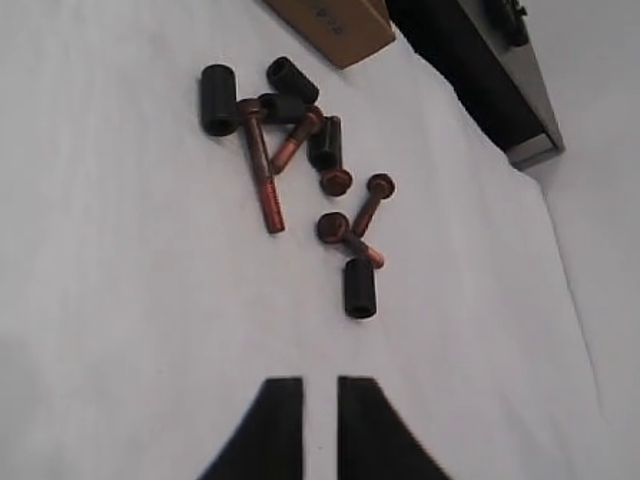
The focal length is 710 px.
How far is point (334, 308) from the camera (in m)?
0.402
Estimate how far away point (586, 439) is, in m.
0.743
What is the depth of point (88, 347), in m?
0.253
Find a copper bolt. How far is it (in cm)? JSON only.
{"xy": [248, 108], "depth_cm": 37.7}
